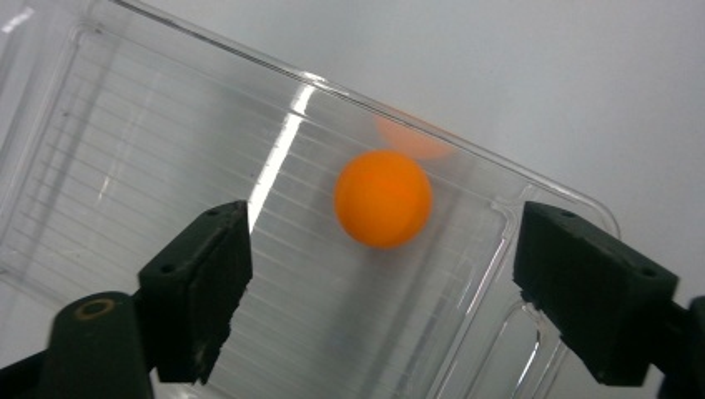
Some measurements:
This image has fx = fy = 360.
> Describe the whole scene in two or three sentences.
A plain orange ball sits in a clear, ridged tray on a pale grey surface, with its faint reflection showing in the tray's side. The black fingers of a gripper reach in from the lower left and the right.
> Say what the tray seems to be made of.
Clear plastic
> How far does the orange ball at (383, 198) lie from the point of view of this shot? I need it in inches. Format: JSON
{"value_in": 5.2}
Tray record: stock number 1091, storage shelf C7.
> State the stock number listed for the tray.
The tray's stock number is 1091.
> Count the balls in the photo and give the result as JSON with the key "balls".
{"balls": 1}
